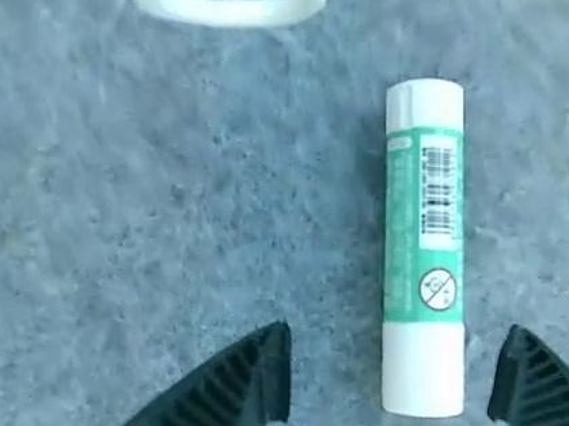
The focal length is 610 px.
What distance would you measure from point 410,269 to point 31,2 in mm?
127

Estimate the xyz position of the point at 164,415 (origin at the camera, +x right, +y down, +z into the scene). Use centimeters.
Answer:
(-1.9, 3.2, 9.9)

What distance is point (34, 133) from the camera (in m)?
0.172

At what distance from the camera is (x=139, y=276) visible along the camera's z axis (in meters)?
0.164

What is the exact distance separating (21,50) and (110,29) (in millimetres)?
25

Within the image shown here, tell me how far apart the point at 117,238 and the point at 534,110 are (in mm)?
118

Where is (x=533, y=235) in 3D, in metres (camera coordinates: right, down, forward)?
(0.066, 0.006, 0.159)

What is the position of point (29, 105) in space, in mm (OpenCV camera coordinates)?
(-68, -29, 173)

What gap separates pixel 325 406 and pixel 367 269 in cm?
3.7

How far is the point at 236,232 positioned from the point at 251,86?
0.041m

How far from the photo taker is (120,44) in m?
0.174

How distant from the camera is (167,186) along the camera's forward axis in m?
0.167

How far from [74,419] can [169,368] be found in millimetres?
26

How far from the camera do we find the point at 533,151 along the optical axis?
16.3 cm

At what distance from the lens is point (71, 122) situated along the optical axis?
0.563 ft

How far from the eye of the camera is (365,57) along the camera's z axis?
17.0 centimetres

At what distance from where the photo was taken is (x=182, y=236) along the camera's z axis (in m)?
0.165

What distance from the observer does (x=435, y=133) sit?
0.497 ft
